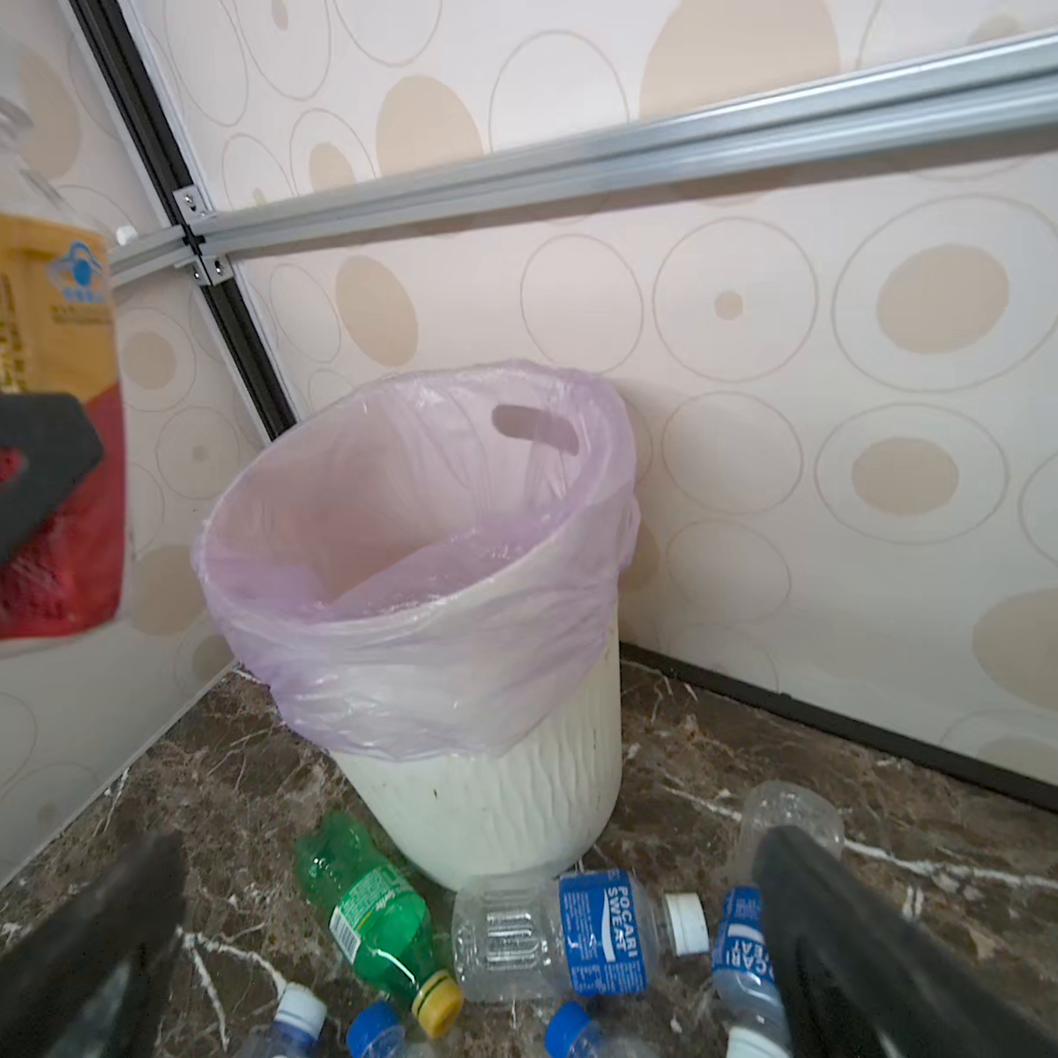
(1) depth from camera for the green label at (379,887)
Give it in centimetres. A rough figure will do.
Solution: 42 centimetres
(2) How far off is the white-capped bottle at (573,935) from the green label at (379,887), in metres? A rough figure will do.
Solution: 0.14 metres
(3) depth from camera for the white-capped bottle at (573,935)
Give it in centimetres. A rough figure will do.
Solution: 37 centimetres
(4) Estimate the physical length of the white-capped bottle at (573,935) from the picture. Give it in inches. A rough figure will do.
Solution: 6 inches
